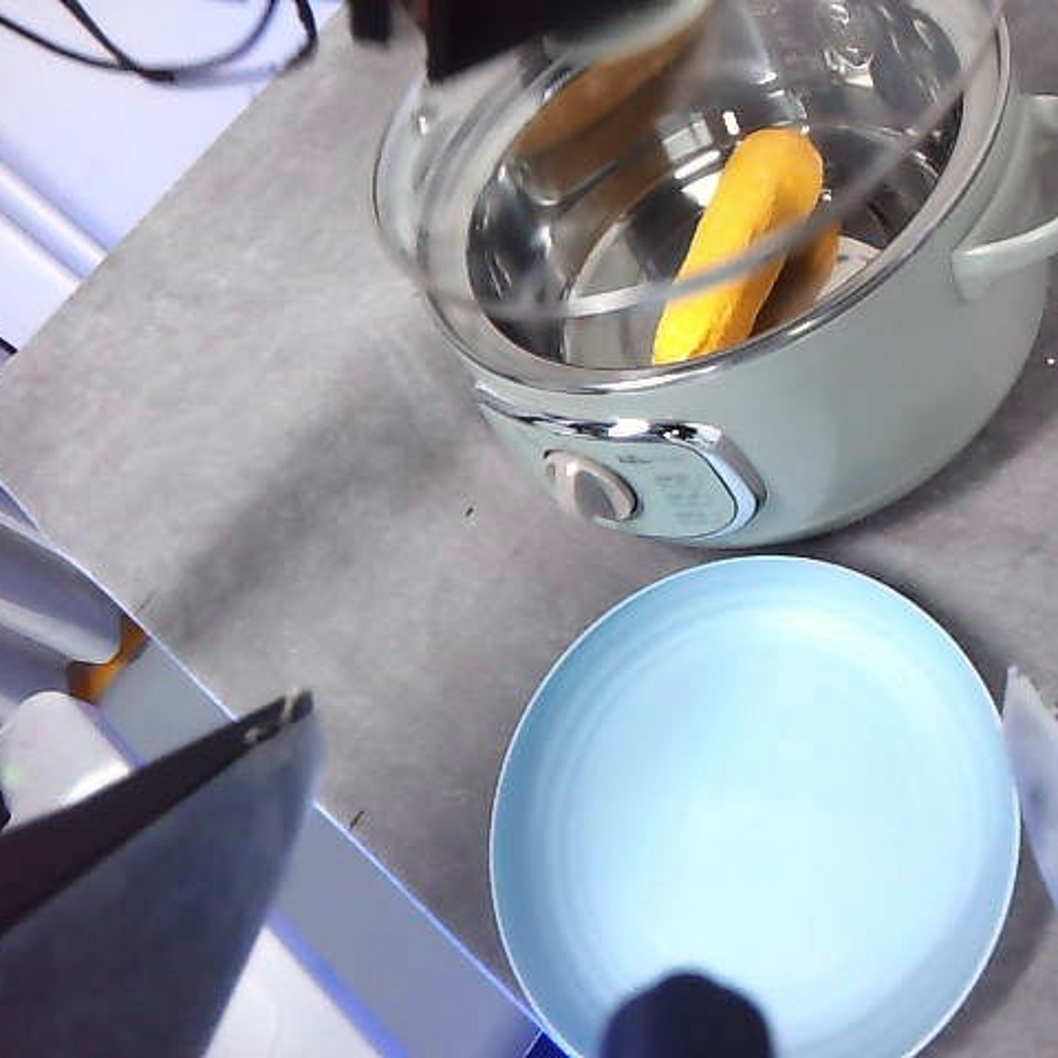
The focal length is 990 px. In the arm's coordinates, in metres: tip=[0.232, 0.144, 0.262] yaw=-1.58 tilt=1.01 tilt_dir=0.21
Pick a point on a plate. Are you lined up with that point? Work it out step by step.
Plate: pixel (754, 787)
Where the gripper would land if it went straight down: (909, 1007)
Error right in the image: about -0.049 m
Error up in the image: about 0.079 m
Image right, in the arm's axes = (cos(yaw), sin(yaw)) = (cos(-1.58), sin(-1.58)) = (-0.009, -1.000)
Image up, in the arm's axes = (-sin(yaw), cos(yaw)) = (1.000, -0.009)
Move = error right * image right + error up * image up = -0.049 * (-0.009, -1.000) + 0.079 * (1.000, -0.009) = (0.079, 0.048) m
Goal = tip + move = (0.232, 0.144) + (0.079, 0.048) = (0.311, 0.192) m
Length of the move = sqrt(0.079^2 + 0.048^2) = 0.092 m
Lined up (within 0.02 m)? 0.092 >= 0.02, so no
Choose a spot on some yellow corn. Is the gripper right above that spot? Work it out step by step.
Yellow corn: pixel (770, 186)
Where the gripper would land if it went straight down: (909, 1007)
Error right in the image: about -0.007 m
Error up in the image: about 0.300 m
Image right, in the arm's axes = (cos(yaw), sin(yaw)) = (cos(-1.58), sin(-1.58)) = (-0.009, -1.000)
Image up, in the arm's axes = (-sin(yaw), cos(yaw)) = (1.000, -0.009)
Move = error right * image right + error up * image up = -0.007 * (-0.009, -1.000) + 0.300 * (1.000, -0.009) = (0.300, 0.004) m
Goal = tip + move = (0.232, 0.144) + (0.300, 0.004) = (0.532, 0.148) m
Length of the move = sqrt(0.300^2 + 0.004^2) = 0.300 m
Lined up (within 0.02 m)? 0.300 >= 0.02, so no
